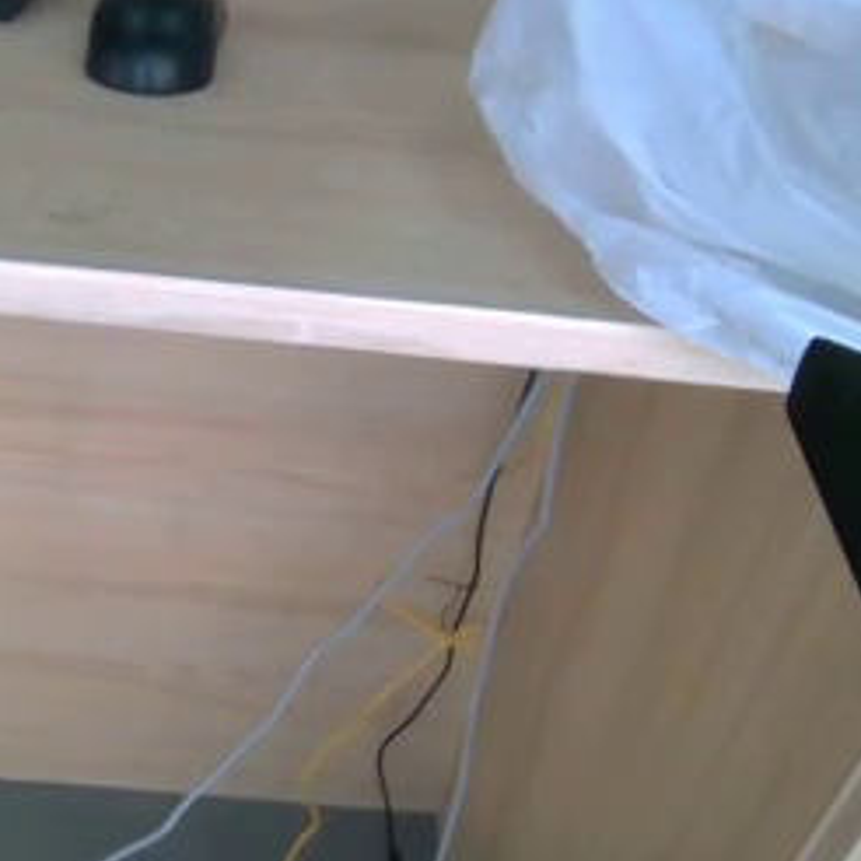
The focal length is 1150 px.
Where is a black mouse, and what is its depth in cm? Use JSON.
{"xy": [159, 12], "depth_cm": 41.3}
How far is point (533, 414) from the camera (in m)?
0.85
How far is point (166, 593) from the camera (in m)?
1.03
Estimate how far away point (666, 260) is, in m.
0.29
